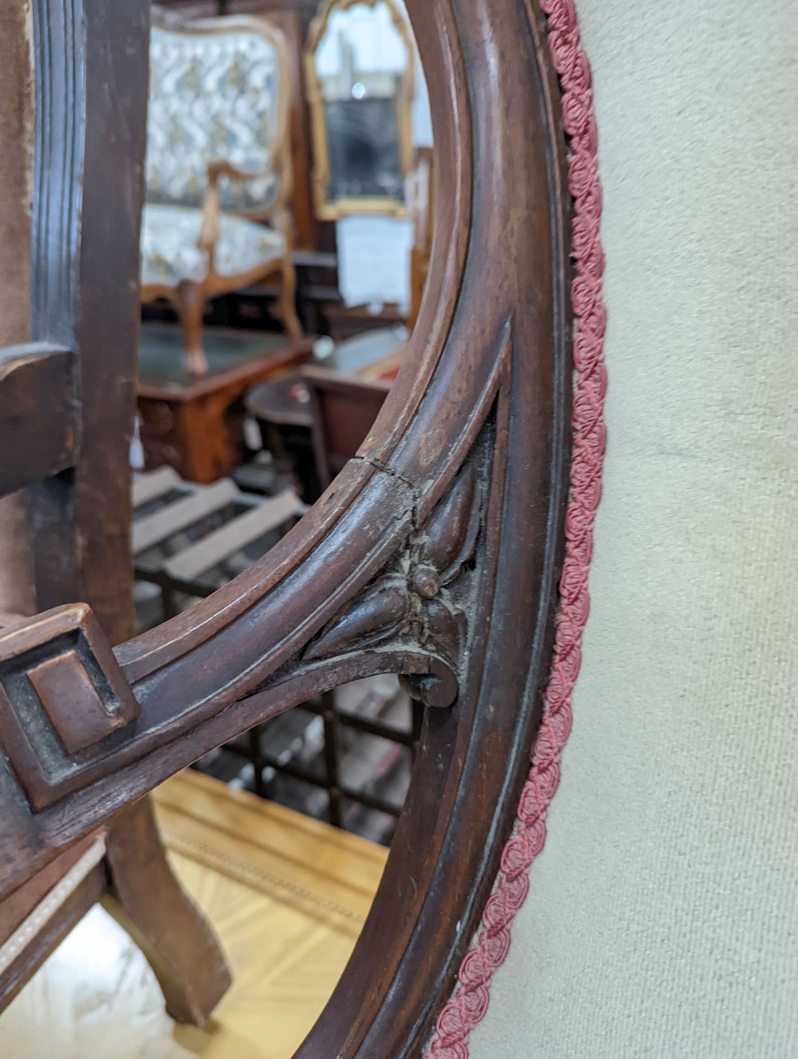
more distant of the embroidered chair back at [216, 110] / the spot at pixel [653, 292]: the embroidered chair back at [216, 110]
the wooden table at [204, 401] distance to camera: 286.1 cm
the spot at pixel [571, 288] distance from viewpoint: 101.9 cm
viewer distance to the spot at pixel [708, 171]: 97.6 cm
